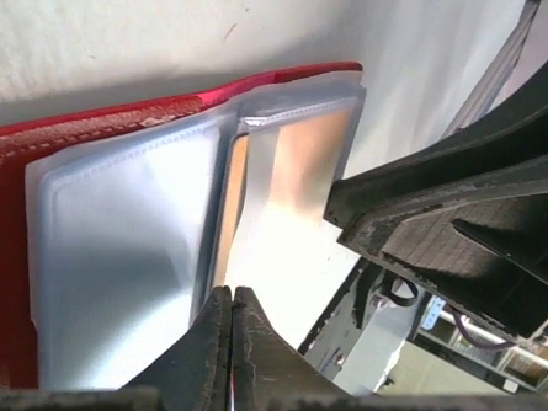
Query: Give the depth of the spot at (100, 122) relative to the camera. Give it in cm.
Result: approximately 10.1 cm
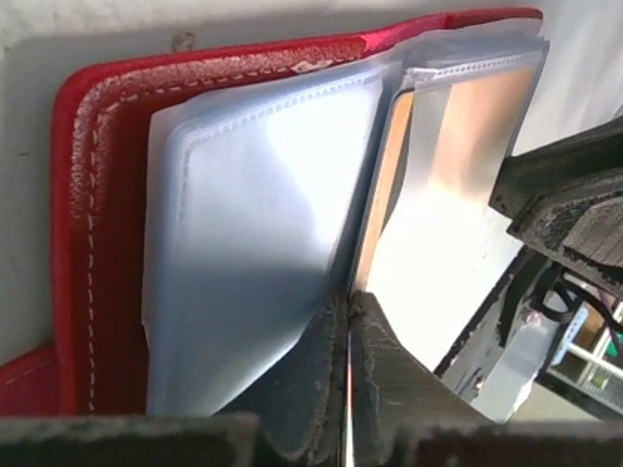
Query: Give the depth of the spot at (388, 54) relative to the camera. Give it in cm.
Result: approximately 12.5 cm
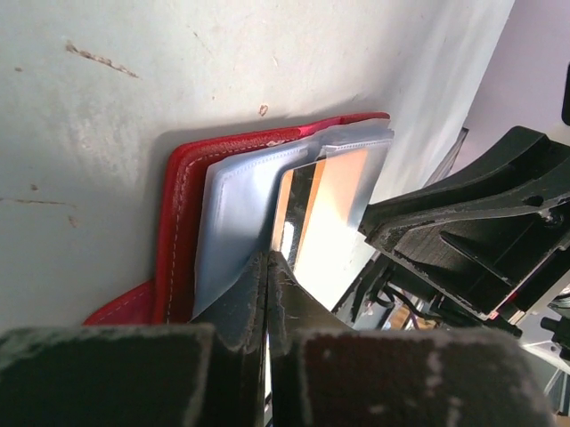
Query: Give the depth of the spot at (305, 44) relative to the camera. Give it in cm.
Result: approximately 12.4 cm
